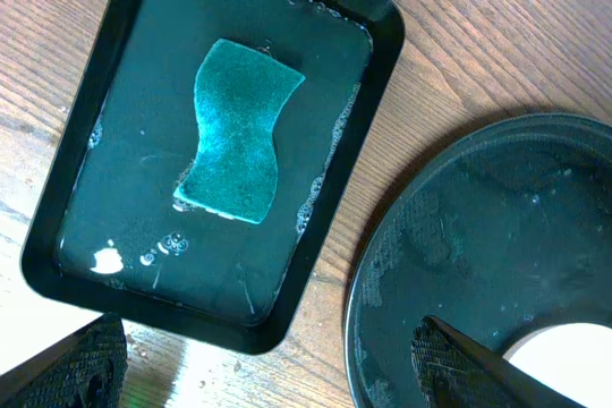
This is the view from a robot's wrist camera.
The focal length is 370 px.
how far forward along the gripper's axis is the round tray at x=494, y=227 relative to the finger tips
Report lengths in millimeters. ~217 mm
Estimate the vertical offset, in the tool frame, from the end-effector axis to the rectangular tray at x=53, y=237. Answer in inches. Down by 2.6 in
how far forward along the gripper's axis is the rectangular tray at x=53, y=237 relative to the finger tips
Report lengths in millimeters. ~156 mm
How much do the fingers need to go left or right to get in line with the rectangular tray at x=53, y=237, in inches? Left by 6.1 in
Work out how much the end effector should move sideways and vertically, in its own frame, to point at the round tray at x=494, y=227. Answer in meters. Right by 0.203 m; down by 0.091 m
